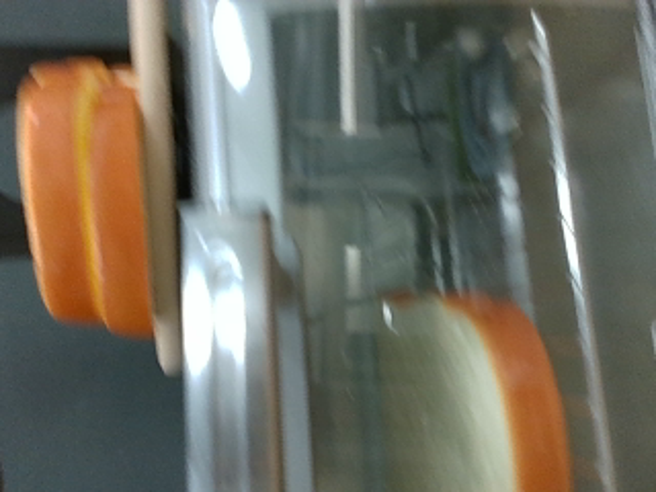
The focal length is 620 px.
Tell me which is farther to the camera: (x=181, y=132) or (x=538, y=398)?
(x=181, y=132)

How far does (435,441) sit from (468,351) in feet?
0.161

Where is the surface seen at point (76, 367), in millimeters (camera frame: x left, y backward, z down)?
(203, -490, 96)

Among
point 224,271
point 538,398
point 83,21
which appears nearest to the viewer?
point 224,271

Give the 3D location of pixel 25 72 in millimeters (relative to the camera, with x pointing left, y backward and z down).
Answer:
(176, -356, -97)

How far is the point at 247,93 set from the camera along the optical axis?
20.7 centimetres

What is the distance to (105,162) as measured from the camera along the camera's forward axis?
0.242 metres

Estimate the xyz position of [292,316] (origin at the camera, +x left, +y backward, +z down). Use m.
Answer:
(0.014, -0.192, 0.022)

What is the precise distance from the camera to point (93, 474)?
49.8cm

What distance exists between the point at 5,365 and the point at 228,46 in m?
0.381

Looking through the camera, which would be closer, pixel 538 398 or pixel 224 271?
pixel 224 271

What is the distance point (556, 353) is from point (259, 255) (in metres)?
0.120

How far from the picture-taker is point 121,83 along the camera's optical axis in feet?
0.855

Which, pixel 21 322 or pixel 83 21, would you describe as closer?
pixel 83 21

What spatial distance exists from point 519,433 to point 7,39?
13.25 inches

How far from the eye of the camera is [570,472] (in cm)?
20.4

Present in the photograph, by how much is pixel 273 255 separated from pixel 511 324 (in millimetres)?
104

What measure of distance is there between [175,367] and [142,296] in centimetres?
6.6

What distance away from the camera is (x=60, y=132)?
0.245m

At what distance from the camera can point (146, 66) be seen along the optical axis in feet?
0.808

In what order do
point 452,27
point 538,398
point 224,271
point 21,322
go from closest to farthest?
point 224,271, point 538,398, point 452,27, point 21,322

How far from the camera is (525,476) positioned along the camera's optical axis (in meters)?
0.201

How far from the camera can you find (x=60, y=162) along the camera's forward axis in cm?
24.3
